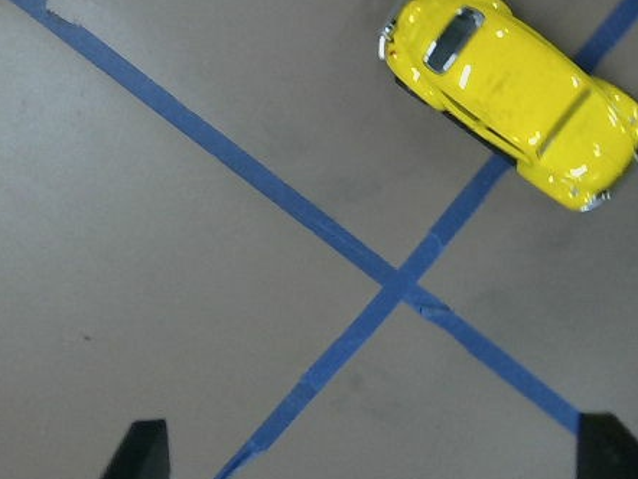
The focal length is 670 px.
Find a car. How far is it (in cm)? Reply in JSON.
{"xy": [455, 48], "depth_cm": 24.6}
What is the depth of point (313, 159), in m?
0.287
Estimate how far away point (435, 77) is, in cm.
25.1
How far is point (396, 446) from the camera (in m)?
0.311
